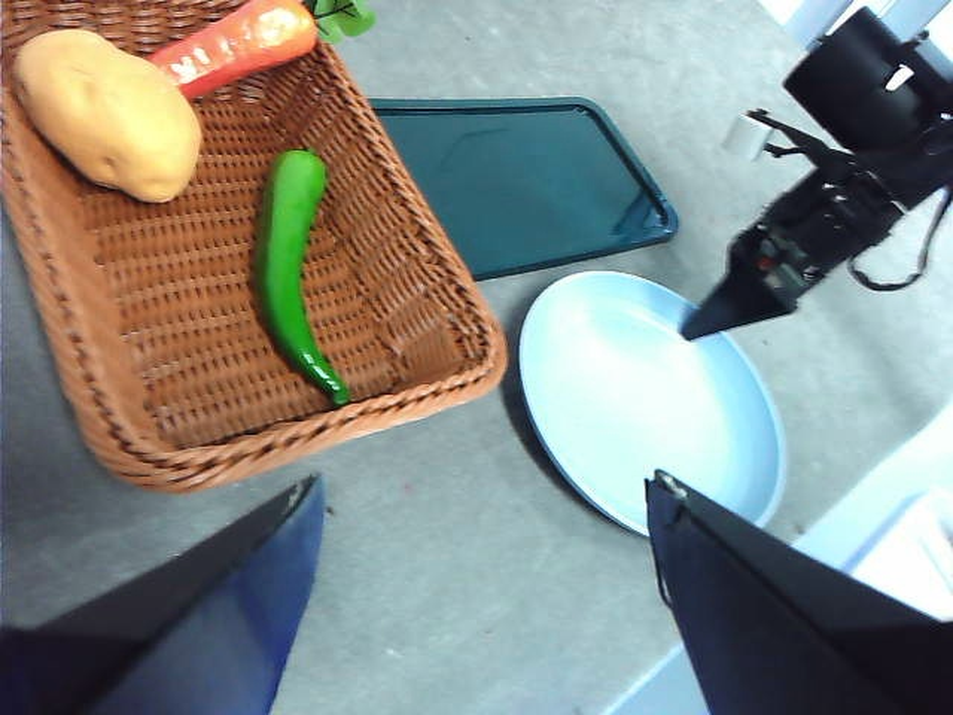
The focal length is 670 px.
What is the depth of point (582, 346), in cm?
46.0
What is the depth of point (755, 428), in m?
0.470
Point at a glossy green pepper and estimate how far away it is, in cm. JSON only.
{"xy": [286, 268], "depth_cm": 35.7}
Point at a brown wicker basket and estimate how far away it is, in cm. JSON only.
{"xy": [434, 359], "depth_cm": 37.0}
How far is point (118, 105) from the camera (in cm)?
32.3
